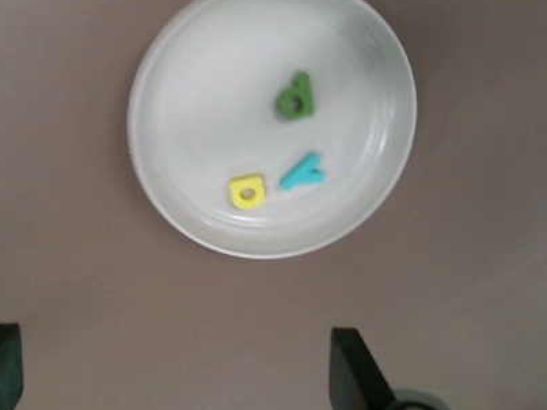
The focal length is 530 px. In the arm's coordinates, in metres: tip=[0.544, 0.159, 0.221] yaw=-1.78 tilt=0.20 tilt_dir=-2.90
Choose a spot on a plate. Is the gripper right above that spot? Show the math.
Plate: pixel (273, 107)
Going straight down, the gripper lands at: (169, 144)
Offset right in the image ≈ 0.075 m
Offset up in the image ≈ 0.023 m
Image right, in the arm's axes = (cos(yaw), sin(yaw)) = (cos(-1.78), sin(-1.78)) = (-0.208, -0.978)
Image up, in the arm's axes = (-sin(yaw), cos(yaw)) = (0.978, -0.208)
Move = offset right × image right + offset up × image up = 0.075 × (-0.208, -0.978) + 0.023 × (0.978, -0.208) = (0.007, -0.078) m
Goal = tip + move = (0.544, 0.159) + (0.007, -0.078) = (0.551, 0.081) m
Distance to move = √(0.007² + (-0.078)²) = 0.078 m
Lined up (within 0.02 m)? 0.078 ≥ 0.02, so no
